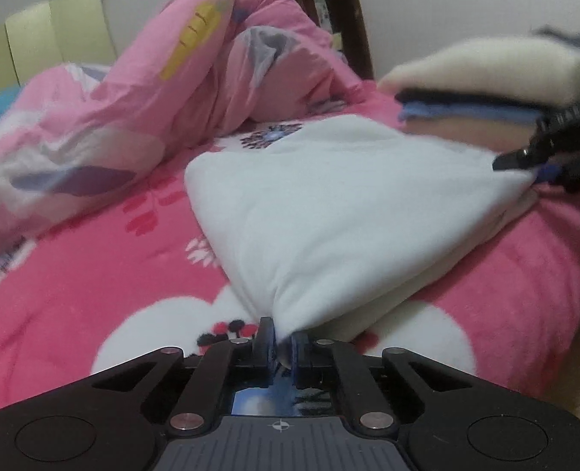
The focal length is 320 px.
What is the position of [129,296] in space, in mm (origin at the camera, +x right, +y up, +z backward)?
(-130, -48, -233)

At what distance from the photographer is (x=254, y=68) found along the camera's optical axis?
572 millimetres

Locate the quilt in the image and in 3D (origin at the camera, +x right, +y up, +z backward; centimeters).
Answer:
(151, 121), at (-22.1, 18.8, -46.0)

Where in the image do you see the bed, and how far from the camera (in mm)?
[45, 313], 234 mm

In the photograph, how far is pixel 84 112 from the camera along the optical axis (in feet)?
1.31

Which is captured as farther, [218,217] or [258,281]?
[218,217]

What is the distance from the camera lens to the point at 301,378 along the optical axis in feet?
0.31

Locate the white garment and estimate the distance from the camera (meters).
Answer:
[344, 227], 0.168 meters

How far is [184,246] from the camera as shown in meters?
0.29

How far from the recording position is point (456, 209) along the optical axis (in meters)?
0.17

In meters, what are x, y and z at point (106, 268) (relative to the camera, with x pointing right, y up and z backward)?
(-0.185, -0.032, -0.285)

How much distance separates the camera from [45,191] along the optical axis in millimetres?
401

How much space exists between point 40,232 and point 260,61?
52.1 cm

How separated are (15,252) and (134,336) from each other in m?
0.44

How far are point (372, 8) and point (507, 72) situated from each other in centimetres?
194.4

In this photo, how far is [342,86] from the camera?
656mm

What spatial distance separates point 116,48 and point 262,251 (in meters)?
2.42

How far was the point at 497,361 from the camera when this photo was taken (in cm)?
12.0

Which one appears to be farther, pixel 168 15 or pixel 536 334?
pixel 168 15

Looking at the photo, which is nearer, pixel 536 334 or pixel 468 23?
pixel 536 334
